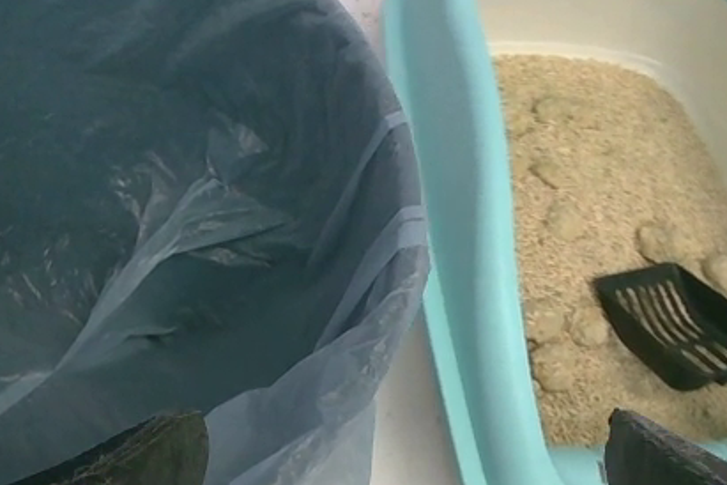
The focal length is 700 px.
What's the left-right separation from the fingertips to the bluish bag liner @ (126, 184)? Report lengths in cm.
left by 13.7
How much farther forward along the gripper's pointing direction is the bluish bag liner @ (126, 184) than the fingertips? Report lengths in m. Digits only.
0.192
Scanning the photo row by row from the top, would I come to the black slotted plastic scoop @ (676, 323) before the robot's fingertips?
yes
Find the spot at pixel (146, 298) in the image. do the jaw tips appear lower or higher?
lower
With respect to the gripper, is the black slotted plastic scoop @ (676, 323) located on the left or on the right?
right
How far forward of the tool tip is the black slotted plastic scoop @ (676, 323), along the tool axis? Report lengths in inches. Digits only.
9.4
